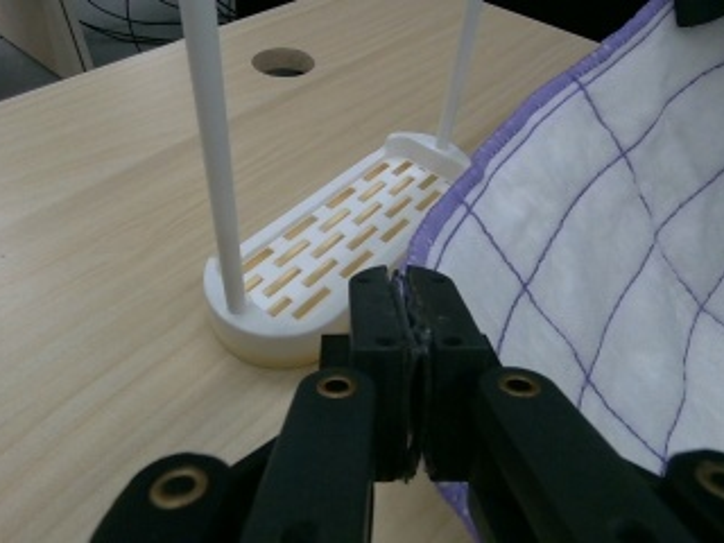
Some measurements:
- Which is at a greater distance from the camera, the surface at column 670, row 166 or the surface at column 179, row 168?
- the surface at column 179, row 168
- Which is the far one, the surface at column 641, row 220 or the surface at column 21, row 111?
- the surface at column 21, row 111
- From the camera, how far is the surface at column 173, row 288 in inches? Roughly is fine.
- approx. 9 inches
- distance camera the surface at column 367, row 216
Use inches. Roughly is fine.
- approx. 10 inches
- How distant is the surface at column 670, row 166 from the surface at column 173, row 288 in inches? Roughly is fine.
- approx. 10 inches
- How distant is the surface at column 641, row 220 from the surface at column 21, row 111 in inches? Roughly is fine.
- approx. 14 inches
